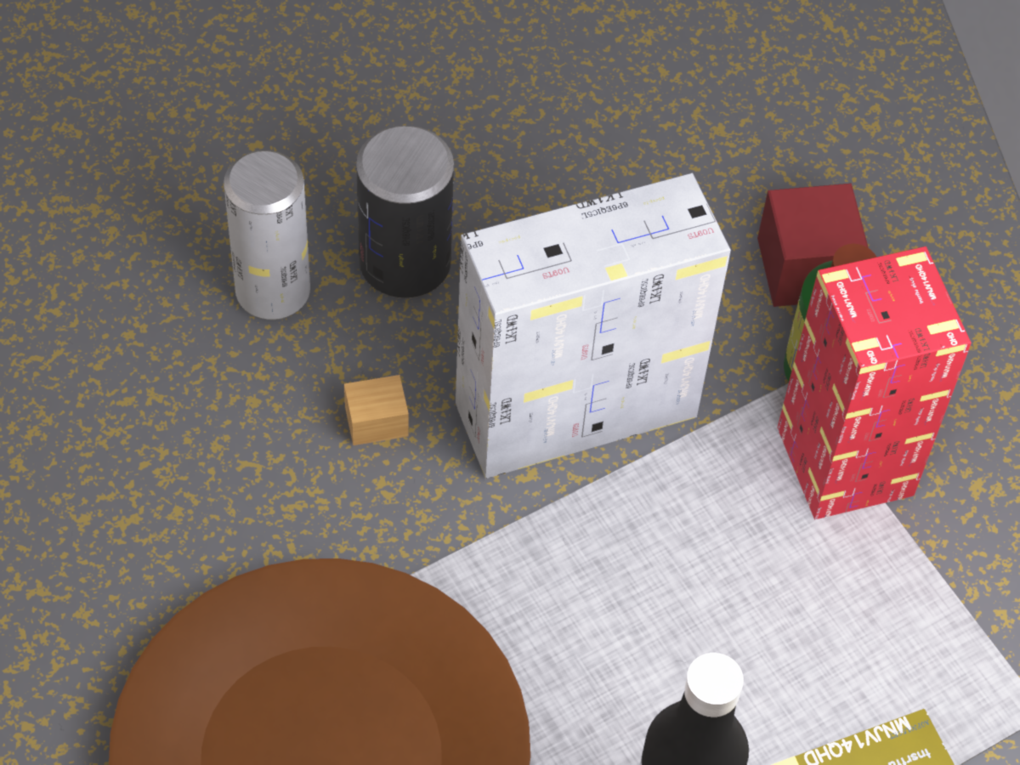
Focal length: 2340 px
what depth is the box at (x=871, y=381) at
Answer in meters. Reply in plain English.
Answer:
1.44 m.
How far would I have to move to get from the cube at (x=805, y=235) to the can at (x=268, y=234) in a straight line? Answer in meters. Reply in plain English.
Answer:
roughly 0.38 m
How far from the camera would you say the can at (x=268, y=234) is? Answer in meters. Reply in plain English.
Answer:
The depth is 1.56 m.
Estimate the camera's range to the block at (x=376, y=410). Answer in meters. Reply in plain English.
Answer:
1.58 m from the camera.
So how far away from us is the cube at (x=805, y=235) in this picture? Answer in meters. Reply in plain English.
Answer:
Around 1.64 m.
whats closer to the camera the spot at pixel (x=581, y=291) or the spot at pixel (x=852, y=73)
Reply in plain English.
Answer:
Should be the spot at pixel (x=581, y=291).
